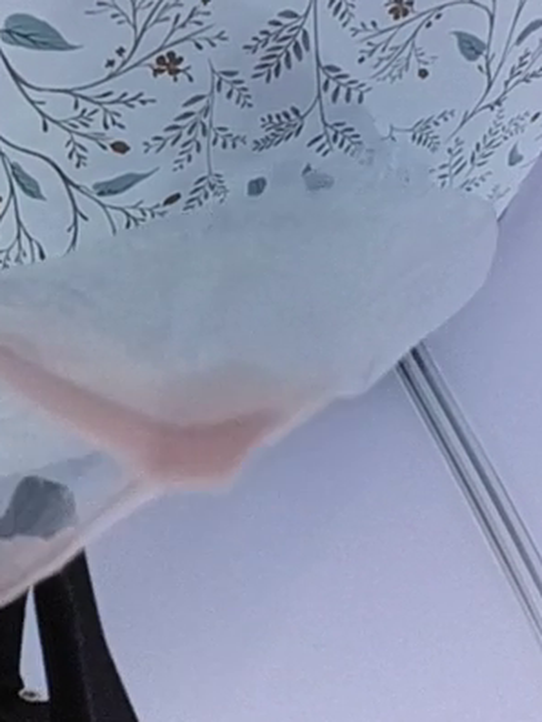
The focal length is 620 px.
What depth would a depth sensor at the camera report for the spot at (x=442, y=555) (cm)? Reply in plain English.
60.1 centimetres or so.
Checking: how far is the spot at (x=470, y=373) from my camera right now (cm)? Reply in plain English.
Roughly 61.7 centimetres.
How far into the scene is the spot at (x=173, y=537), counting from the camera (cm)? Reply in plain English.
Somewhere near 56.2 centimetres.
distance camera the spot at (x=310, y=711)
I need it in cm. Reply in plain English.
50.6 centimetres or so.
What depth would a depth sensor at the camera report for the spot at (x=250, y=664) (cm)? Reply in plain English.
Approximately 51.8 centimetres.
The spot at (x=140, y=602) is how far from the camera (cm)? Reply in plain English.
52.7 centimetres.
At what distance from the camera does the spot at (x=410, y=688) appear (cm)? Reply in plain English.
Around 53.0 centimetres.
